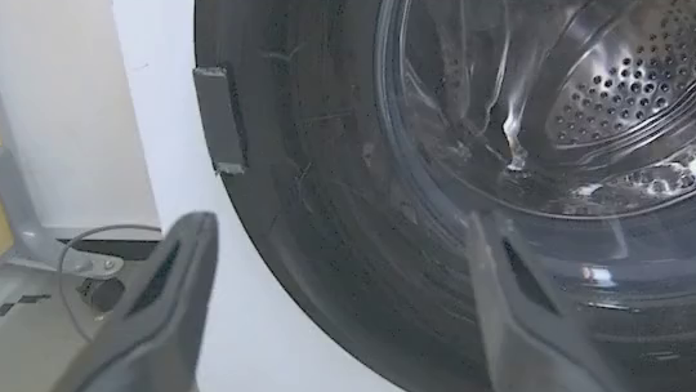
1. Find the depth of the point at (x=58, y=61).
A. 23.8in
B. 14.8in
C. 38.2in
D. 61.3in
C
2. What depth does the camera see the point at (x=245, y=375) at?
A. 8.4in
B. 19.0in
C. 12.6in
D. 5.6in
B
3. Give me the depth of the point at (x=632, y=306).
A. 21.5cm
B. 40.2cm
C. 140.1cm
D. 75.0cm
B
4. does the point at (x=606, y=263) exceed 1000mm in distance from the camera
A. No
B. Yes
A
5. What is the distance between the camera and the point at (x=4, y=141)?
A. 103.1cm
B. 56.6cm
A
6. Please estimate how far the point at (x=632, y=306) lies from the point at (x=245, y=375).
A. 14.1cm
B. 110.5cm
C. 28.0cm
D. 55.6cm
C
